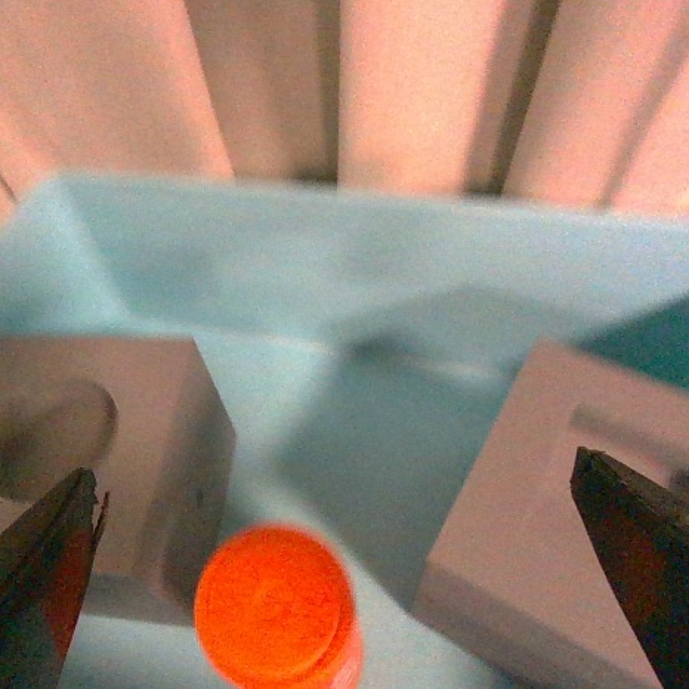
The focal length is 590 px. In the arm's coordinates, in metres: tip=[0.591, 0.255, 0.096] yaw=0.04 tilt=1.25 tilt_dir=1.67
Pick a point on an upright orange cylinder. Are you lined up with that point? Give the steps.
Upright orange cylinder: pixel (277, 608)
Where the gripper would land if lowered straight down: (334, 609)
Error right in the picture ≈ -0.015 m
Error up in the picture ≈ 0.001 m
Picture right, in the arm's axes = (cos(yaw), sin(yaw)) = (cos(0.04), sin(0.04)) = (0.999, 0.040)
Picture up, in the arm's axes = (-sin(yaw), cos(yaw)) = (-0.040, 0.999)
Move = error right · picture right + error up · picture up = -0.015 · (0.999, 0.040) + 0.001 · (-0.040, 0.999) = (-0.015, 0.000) m
Target = tip + move = (0.591, 0.255) + (-0.015, 0.000) = (0.576, 0.255) m
Distance to move = √((-0.015)² + 0.000²) = 0.015 m
Lined up (within 0.02 m)? 0.015 < 0.02, so yes
